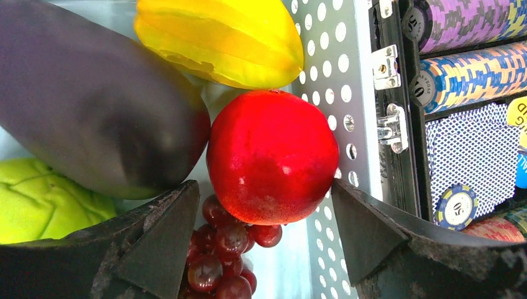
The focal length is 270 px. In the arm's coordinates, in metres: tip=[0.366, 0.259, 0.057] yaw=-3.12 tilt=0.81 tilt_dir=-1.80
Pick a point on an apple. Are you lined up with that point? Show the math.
Apple: at (271, 156)
Spot straight below the gripper: (264, 185)
Offset right in the image ≈ -0.003 m
Offset up in the image ≈ 0.019 m
Image right, in the arm's axes = (cos(yaw), sin(yaw)) = (cos(-3.12), sin(-3.12)) = (-1.000, -0.022)
Image up, in the arm's axes = (-sin(yaw), cos(yaw)) = (0.022, -1.000)
Move = offset right × image right + offset up × image up = -0.003 × (-1.000, -0.022) + 0.019 × (0.022, -1.000) = (0.003, -0.019) m
New position = tip + move = (0.366, 0.259) + (0.003, -0.019) = (0.369, 0.240) m
Distance to move = √(0.003² + (-0.019)²) = 0.019 m
Lined up (within 0.02 m)? 0.019 < 0.02, so yes
